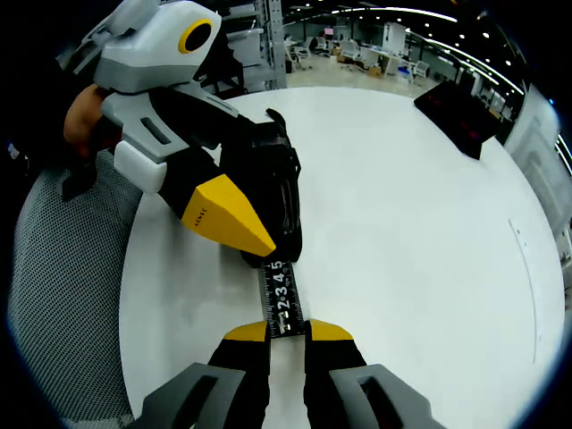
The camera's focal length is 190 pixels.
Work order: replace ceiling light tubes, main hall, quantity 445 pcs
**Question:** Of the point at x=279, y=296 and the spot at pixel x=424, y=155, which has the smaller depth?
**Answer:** The point at x=279, y=296.

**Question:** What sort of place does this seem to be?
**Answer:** It looks like a large indoor office or workshop with a dark ceiling and long strip lights.

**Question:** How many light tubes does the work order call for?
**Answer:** 445 pcs

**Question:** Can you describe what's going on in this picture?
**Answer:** A wide-angle view looks over a white, rounded table where yellow-tipped gripper fingers hold one end of a black strip marked with white numbers. Another grey, black and yellow gripper device is at the strip's other end. Behind the table is a large room with desks, chairs and bright ceiling lights.

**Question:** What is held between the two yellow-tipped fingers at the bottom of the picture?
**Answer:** The end of a black strip with white numbers

